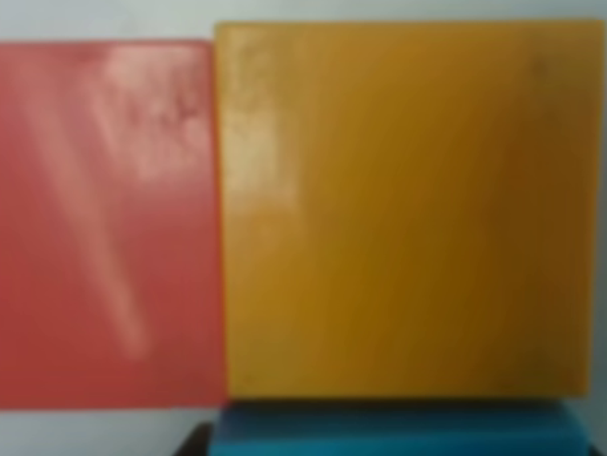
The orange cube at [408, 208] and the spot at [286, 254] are 0.015 m apart.
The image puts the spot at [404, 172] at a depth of 0.089 m.
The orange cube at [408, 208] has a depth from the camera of 0.089 m.
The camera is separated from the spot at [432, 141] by 0.088 m.
